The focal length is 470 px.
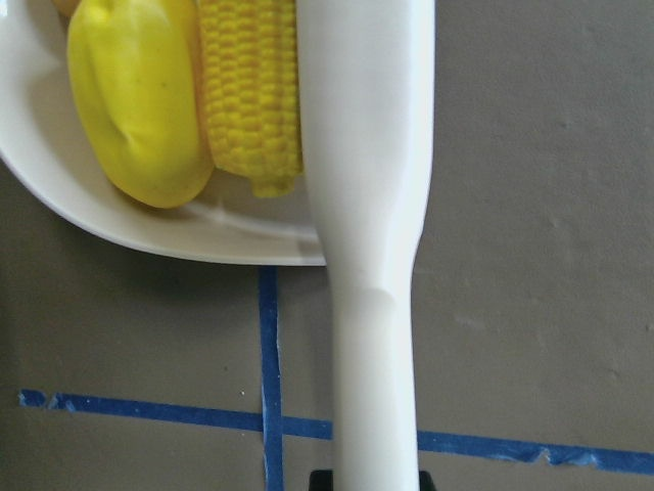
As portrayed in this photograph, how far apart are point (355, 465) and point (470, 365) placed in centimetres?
11.3

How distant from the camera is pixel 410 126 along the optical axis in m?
0.120

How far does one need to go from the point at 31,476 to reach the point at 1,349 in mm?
80

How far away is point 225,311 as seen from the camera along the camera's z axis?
0.239 m

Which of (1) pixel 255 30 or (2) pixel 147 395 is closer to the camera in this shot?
(1) pixel 255 30

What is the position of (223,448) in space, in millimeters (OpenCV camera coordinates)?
(-56, 108, 250)

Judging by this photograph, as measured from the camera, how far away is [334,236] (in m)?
0.124

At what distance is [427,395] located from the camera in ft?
0.724

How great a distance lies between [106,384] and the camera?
0.861 feet

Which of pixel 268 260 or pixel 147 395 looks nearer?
pixel 268 260

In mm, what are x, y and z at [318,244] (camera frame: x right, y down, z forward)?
(-5, 0, 220)

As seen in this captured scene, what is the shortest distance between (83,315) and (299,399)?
129 mm

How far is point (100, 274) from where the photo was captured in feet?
0.833

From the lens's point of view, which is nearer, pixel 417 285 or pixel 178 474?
pixel 417 285

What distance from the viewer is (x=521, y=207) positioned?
20.0cm

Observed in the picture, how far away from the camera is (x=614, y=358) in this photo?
0.199m

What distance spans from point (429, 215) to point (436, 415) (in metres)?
0.094

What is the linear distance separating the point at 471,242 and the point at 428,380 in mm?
67

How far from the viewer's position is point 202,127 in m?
0.182

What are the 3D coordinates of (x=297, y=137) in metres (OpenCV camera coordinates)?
(-0.010, -0.036, 0.160)

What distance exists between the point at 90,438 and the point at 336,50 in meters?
0.260

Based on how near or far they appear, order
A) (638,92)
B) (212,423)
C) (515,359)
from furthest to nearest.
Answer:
(212,423) → (515,359) → (638,92)

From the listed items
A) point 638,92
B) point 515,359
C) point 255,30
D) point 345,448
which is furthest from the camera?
point 515,359
